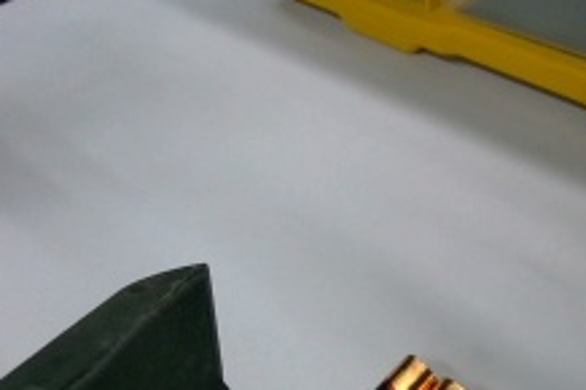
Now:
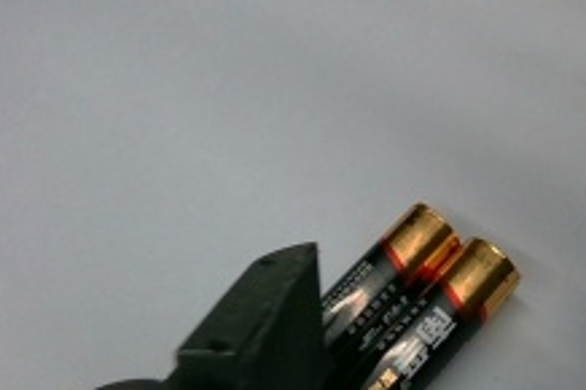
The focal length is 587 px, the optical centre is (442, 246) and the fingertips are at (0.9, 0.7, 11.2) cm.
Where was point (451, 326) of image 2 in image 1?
out of view
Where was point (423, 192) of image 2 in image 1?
[412, 346]
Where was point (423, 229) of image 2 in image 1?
[413, 372]
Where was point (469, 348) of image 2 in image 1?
out of view
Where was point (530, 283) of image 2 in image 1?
out of view
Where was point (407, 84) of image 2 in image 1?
[400, 267]
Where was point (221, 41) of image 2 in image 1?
[267, 233]
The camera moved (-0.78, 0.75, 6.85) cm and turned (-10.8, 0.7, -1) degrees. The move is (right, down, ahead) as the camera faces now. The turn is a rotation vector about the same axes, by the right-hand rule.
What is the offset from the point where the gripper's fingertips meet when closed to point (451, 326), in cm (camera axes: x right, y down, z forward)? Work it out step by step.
Match in image 1: out of view, so can't triangulate
Estimated depth ≈ 11.1 cm
Right of the camera = (x - centre x) · depth / focal length = (451 - 442) · 11.1 / 587 = 0.2 cm
Down from the camera = (y - centre y) · depth / focal length = (326 - 246) · 11.1 / 587 = 1.5 cm
From the fingertips = (right, down, depth) - fingertips = (0.2, 1.5, 11.1) - (0.9, 0.7, 11.2) = (-0.7, 0.8, -0.1) cm
Between the fingers? yes
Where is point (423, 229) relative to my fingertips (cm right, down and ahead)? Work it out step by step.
Match in image 1: (413, 372)
Lens distortion: small
Corrected for the turn = (413, 372) rotated by (10.8, -0.7, 1) degrees = (405, 259)
Disparity in y = 259 - 229 = 30 px
Pixels from centre = 259 - 246 = 13 px
Depth = (focal length · move down - pixels from centre · move ahead) / disparity = (587 · 0.75 - 13 · 6.85) / 30 = (440.25 - 89.05) / 30 = 351.2 / 30 = 11.7 cm
Right of the camera = (x - centre x) · depth / focal length = (423 - 442) · 11.7 / 587 = -0.4 cm
Down from the camera = (y - centre y) · depth / focal length = (229 - 246) · 11.7 / 587 = -0.3 cm
From the fingertips = (right, down, depth) - fingertips = (-0.4, -0.3, 11.7) - (0.9, 0.7, 11.2) = (-1.3, -1.0, 0.5) cm
Between the fingers? maybe
